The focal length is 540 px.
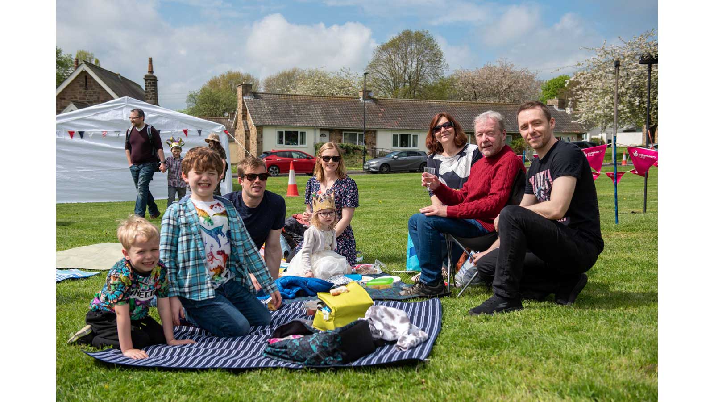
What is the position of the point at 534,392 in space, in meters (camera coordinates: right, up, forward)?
(0.86, -0.92, 2.58)

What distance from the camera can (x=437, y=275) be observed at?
4602 millimetres

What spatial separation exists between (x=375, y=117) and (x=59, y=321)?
134 feet

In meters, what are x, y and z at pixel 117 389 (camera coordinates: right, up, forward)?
(-1.25, -0.98, 2.79)

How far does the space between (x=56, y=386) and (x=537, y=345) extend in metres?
2.70

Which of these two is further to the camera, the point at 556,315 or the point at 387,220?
the point at 387,220

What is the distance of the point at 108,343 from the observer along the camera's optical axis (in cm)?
336

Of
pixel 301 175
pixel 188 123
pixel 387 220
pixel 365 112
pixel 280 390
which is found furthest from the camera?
pixel 365 112

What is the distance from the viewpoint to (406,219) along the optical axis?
34.9ft

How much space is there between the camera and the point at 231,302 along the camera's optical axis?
12.8 ft

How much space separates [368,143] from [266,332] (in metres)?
39.9

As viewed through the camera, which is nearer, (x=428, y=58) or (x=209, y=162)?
(x=209, y=162)

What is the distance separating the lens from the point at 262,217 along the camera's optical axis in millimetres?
4645

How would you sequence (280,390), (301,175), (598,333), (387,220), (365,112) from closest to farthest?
(280,390) < (598,333) < (387,220) < (301,175) < (365,112)

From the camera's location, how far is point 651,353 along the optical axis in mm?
2904

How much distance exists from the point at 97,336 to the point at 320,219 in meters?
2.42

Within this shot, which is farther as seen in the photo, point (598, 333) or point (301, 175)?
point (301, 175)

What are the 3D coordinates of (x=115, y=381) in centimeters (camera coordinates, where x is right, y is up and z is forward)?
(-131, -98, 290)

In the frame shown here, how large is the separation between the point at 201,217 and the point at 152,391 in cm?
123

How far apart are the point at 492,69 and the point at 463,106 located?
17.1 meters

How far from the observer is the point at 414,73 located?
56.9 metres

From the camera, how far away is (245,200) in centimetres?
464

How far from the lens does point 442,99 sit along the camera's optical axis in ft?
195
